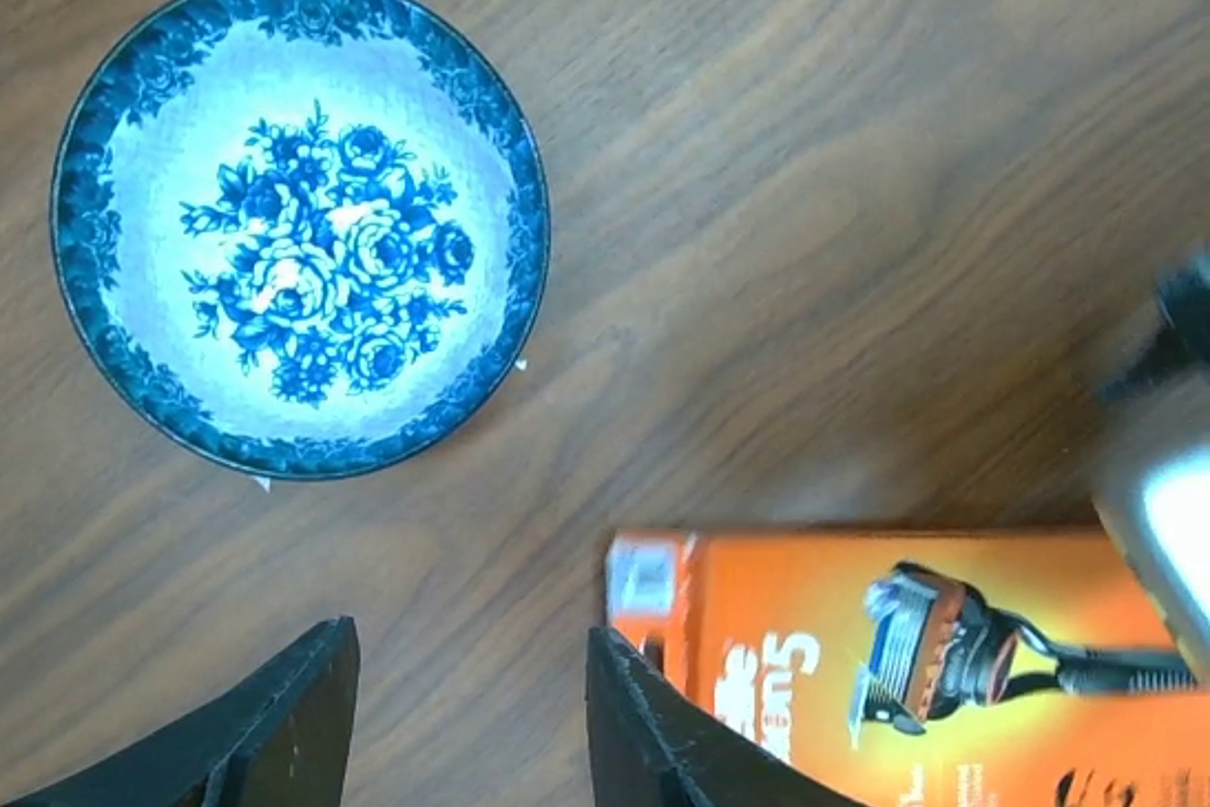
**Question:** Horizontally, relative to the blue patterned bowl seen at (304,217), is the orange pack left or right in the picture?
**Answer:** right

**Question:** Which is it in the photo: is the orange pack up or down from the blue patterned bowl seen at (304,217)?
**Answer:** down

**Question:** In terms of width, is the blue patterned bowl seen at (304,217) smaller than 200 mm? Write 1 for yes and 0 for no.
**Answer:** 1

